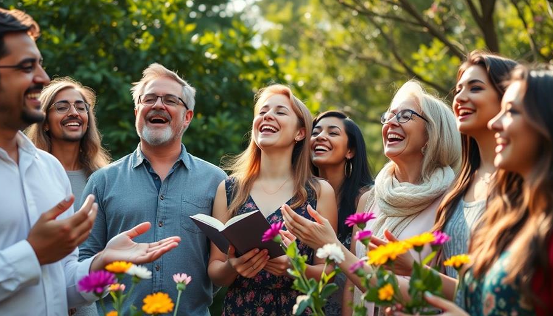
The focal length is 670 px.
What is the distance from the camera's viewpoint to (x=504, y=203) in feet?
8.31

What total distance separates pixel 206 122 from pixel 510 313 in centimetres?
477

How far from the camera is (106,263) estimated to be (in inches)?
115

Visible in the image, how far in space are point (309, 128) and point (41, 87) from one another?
2.07 metres

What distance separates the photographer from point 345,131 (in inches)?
193

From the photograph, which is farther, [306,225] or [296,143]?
[296,143]

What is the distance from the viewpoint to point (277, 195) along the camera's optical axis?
4.19m

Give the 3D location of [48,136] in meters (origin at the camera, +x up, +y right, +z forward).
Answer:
(0.16, -1.66, 4.93)

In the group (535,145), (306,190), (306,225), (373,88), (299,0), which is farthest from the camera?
(299,0)

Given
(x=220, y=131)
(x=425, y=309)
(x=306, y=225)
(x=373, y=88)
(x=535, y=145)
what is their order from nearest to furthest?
(x=535, y=145), (x=425, y=309), (x=306, y=225), (x=220, y=131), (x=373, y=88)

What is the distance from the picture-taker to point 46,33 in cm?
633

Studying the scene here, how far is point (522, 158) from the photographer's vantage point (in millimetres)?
2315

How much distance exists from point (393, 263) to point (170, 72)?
2713 mm

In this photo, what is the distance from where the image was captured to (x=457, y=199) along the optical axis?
335cm

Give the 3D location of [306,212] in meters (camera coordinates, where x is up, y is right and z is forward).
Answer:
(-0.33, 0.18, 4.07)

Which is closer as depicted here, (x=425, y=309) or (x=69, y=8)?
(x=425, y=309)

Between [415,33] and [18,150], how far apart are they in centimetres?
1183

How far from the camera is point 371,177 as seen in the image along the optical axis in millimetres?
4899

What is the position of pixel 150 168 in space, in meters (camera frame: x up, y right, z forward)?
(-0.07, -0.81, 4.35)

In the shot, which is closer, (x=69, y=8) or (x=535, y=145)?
(x=535, y=145)

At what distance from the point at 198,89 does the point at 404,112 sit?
301 centimetres

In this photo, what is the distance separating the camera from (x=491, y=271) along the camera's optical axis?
2.31m

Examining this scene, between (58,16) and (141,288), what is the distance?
3.53m
